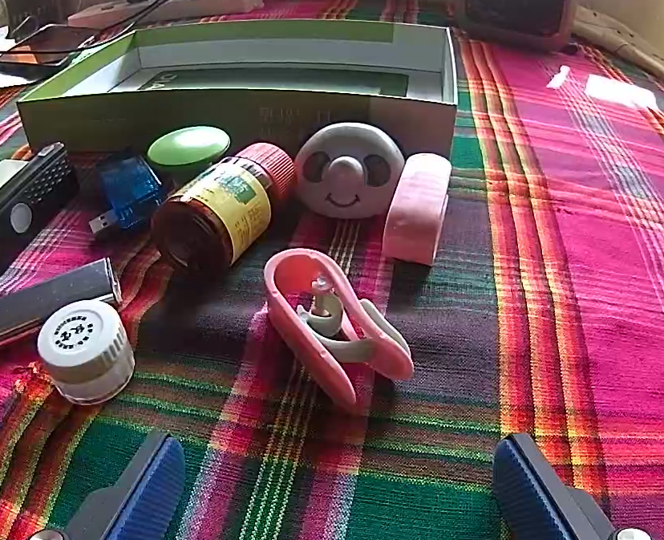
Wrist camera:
Which is farther from the spot the photo was taken from, point (262, 29) or point (65, 431)? Tell me briefly. Answer: Looking at point (262, 29) and point (65, 431), the one further back is point (262, 29).
Verify: point (558, 141) has smaller depth from the camera than point (612, 487). (Y/N) Answer: N.
Point (318, 337) is how far from the camera? Tell me briefly. Answer: Measured from the camera, point (318, 337) is 12.8 cm away.
please estimate depth for point (370, 363)
Tell me briefly. Answer: Point (370, 363) lies at roughly 12.8 cm from the camera.
Looking at this photo, what's the depth of point (341, 330)? Tell me briefly. Answer: Point (341, 330) lies at roughly 13.2 cm from the camera.
Estimate the true distance between point (262, 29) and point (318, 337). Tell me briefly. Answer: A straight line from point (262, 29) to point (318, 337) would be 28.4 cm long.
How much is the distance from point (341, 330) to point (65, 431)? Tell me briefly. Answer: Point (65, 431) lies at a distance from point (341, 330) of about 8.6 cm.
